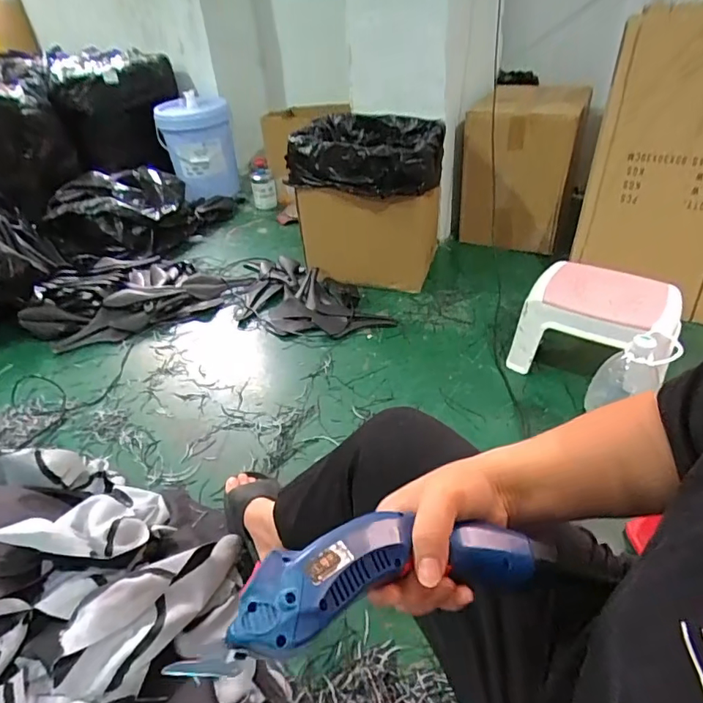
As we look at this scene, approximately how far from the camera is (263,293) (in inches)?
58.74

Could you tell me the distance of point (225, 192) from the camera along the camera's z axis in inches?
81.30

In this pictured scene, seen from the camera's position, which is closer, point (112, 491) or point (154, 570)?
point (154, 570)

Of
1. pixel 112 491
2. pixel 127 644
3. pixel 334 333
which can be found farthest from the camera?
pixel 334 333

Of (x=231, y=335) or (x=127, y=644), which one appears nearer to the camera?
(x=127, y=644)

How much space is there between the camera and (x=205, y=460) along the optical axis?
3.390ft

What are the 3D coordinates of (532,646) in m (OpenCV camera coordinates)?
(0.140, 0.230, 0.384)

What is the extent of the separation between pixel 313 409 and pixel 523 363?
49.7cm

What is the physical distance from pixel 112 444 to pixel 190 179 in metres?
1.242

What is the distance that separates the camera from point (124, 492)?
93.8 cm

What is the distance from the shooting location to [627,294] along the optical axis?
1.052 meters

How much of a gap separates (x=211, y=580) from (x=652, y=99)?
1.444 meters

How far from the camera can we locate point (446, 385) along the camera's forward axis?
3.773 feet

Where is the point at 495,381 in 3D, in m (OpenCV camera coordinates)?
(0.335, 0.069, 1.151)

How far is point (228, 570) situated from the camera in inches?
31.01

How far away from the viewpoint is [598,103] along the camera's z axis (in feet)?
5.114

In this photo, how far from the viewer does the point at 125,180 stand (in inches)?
66.43

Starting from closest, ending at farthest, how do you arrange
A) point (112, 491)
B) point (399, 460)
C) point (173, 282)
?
point (399, 460) < point (112, 491) < point (173, 282)

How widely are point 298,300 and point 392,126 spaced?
22.94 inches

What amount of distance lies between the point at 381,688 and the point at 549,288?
829 mm

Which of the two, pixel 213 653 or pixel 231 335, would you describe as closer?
pixel 213 653

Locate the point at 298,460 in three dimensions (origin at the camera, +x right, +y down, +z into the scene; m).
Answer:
(-0.109, 0.223, 1.013)

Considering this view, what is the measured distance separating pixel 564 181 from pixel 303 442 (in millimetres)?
1225
